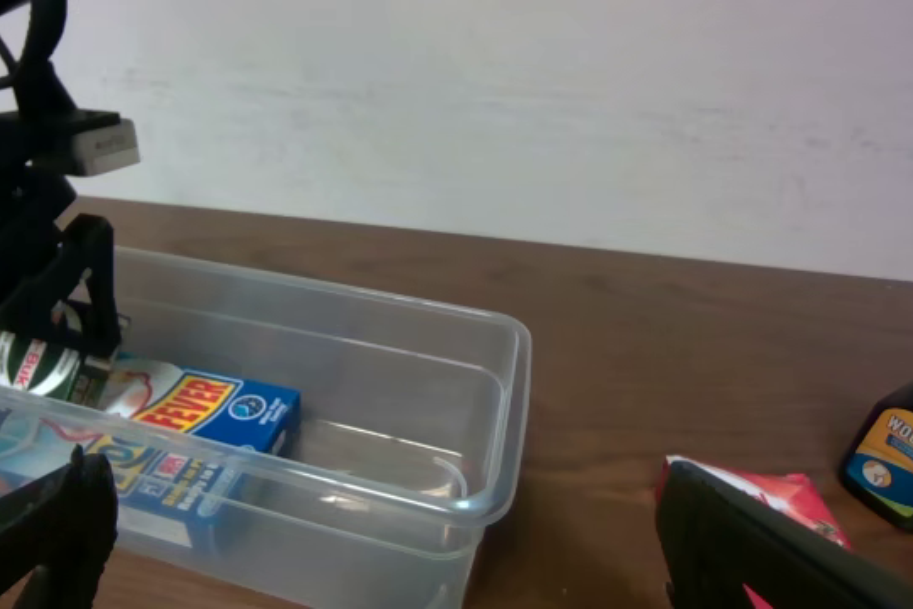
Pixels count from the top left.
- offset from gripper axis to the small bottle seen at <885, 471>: right 11 inches, down 5 inches
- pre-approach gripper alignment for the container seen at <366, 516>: left 0 inches, down 3 inches
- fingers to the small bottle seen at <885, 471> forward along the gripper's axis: 6 inches
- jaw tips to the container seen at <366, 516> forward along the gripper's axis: 3 inches
